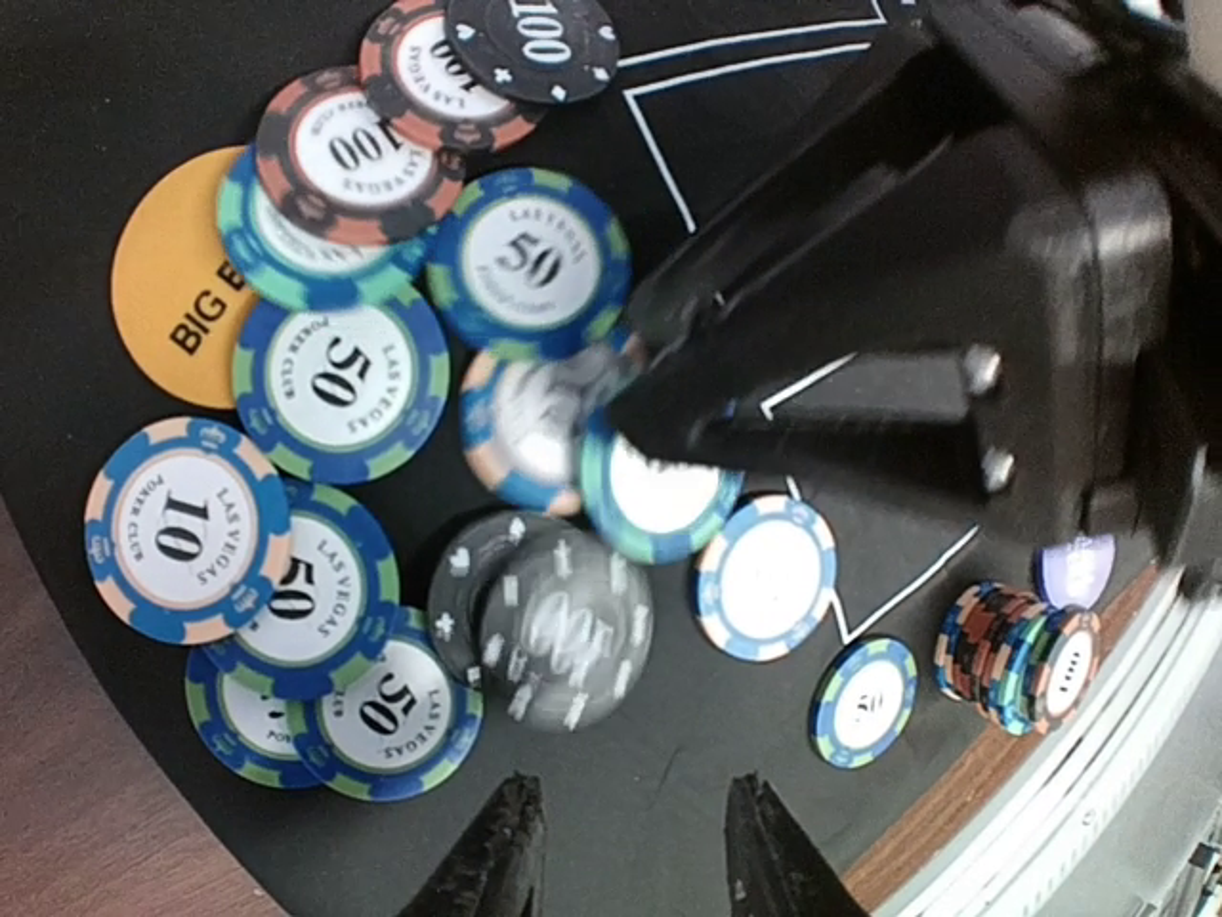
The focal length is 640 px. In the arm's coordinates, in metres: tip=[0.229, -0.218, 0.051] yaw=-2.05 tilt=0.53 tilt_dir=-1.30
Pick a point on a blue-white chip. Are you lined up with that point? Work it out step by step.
Blue-white chip: at (531, 262)
Spot straight below the gripper: (573, 722)
Error right in the image: about -0.005 m
Error up in the image: about 0.091 m
Image right, in the arm's axes = (cos(yaw), sin(yaw)) = (cos(-2.05), sin(-2.05)) = (-0.461, -0.887)
Image up, in the arm's axes = (-sin(yaw), cos(yaw)) = (0.887, -0.461)
Move = error right * image right + error up * image up = -0.005 * (-0.461, -0.887) + 0.091 * (0.887, -0.461) = (0.083, -0.038) m
New position = tip + move = (0.229, -0.218) + (0.083, -0.038) = (0.312, -0.256) m
Length of the move = sqrt(0.083^2 + (-0.038)^2) = 0.091 m
Lined up (within 0.02 m)? 0.091 >= 0.02, so no
